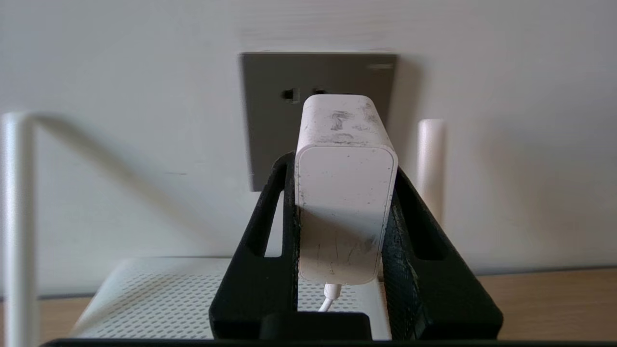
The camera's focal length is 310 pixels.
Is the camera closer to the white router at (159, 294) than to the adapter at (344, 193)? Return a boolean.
false
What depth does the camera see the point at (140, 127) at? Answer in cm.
19.1 cm
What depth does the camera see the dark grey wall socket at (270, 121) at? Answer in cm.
18.6 cm
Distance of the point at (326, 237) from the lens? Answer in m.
0.106 m
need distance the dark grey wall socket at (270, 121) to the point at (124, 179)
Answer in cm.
10.9 cm
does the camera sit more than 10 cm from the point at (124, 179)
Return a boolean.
true
